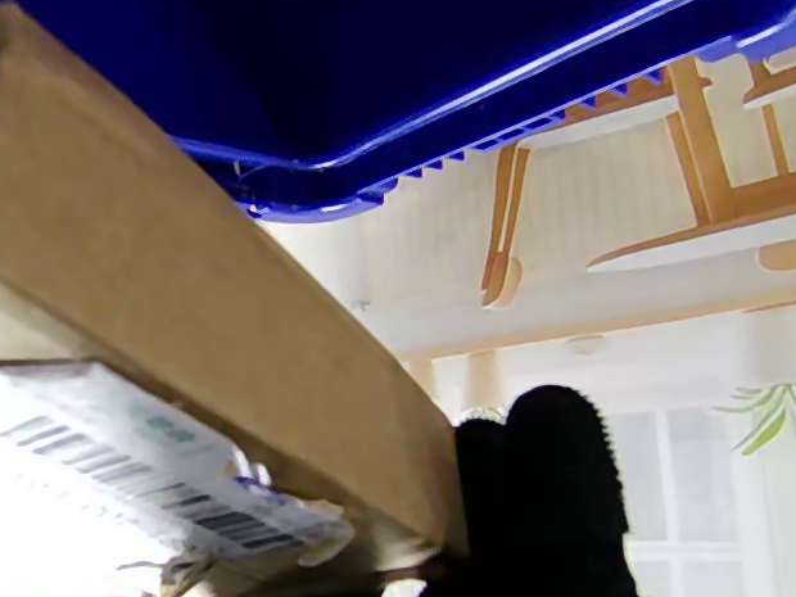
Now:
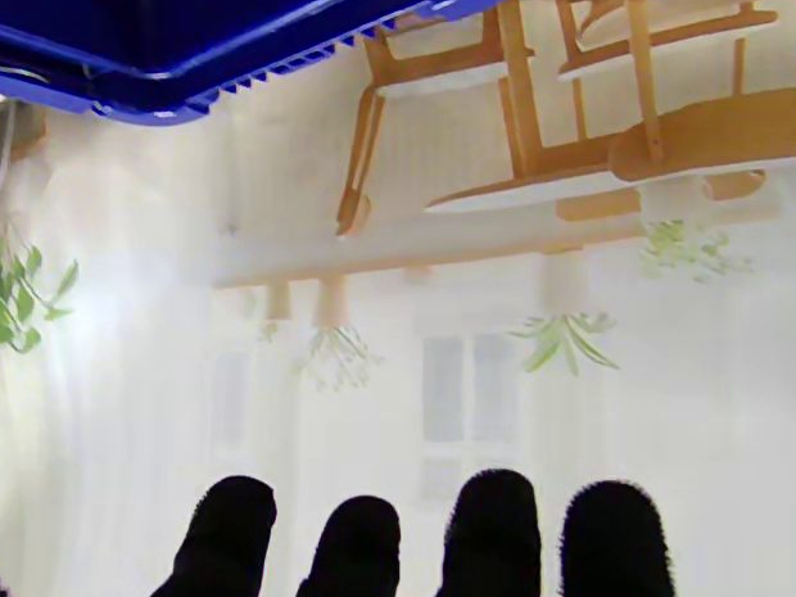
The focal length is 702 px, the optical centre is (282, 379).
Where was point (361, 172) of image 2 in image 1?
[507, 233]
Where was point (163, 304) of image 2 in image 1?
hidden
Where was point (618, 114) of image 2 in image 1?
out of view
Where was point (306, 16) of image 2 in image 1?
[528, 75]
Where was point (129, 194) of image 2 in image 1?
hidden
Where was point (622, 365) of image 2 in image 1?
out of view
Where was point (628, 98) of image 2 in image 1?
out of view
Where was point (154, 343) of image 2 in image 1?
hidden
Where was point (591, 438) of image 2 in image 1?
out of view
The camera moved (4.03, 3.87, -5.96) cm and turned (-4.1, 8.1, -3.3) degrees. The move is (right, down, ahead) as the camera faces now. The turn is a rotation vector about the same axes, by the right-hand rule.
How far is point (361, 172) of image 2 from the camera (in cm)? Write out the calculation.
Same point in image 1: (507, 233)
Lens distortion: small
Without the rotation = (507, 233) rotated by (4.1, -8.1, 3.3) degrees = (414, 196)
Disparity in x = 414 − 361 = 53 px
Pixels from centre = 414 − 282 = 132 px
Depth = (focal length × move right − pixels from centre × move ahead) ÷ disparity = (702 × 4.03 − 132 × (-5.96)) ÷ 53 = (2829.06 − (-786.72)) ÷ 53 = 3615.78 ÷ 53 = 68.2 cm
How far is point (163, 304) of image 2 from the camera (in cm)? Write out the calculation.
Same point in image 1: hidden, so can't triangulate
Depth by eye ≈ 76.2 cm
